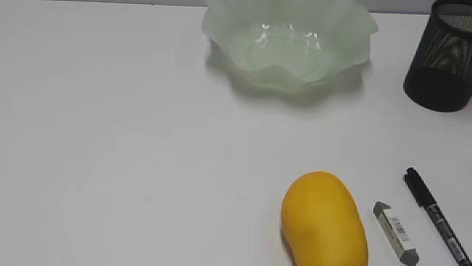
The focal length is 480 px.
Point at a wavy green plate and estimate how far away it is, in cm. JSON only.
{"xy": [288, 31], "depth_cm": 64.5}
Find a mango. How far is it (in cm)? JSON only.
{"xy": [323, 234], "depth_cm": 37.5}
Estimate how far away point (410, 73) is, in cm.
57.6
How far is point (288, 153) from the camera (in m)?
0.501
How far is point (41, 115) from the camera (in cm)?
51.2
